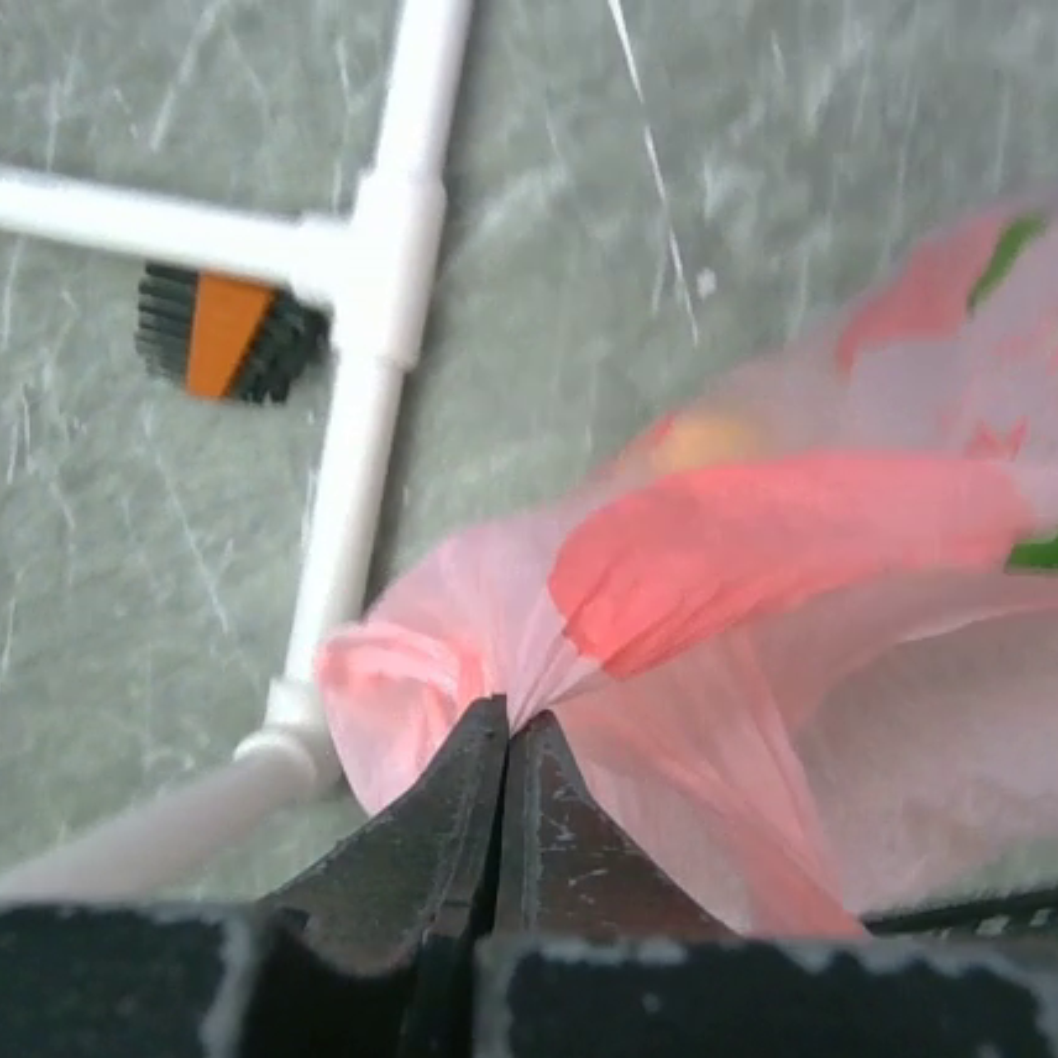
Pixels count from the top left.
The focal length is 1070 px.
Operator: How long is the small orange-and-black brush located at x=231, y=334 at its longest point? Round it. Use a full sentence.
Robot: Physically, the small orange-and-black brush located at x=231, y=334 is about 3 inches in length.
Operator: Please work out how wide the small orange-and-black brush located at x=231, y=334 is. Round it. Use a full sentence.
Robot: The physical width of the small orange-and-black brush located at x=231, y=334 comes out to 2 inches.
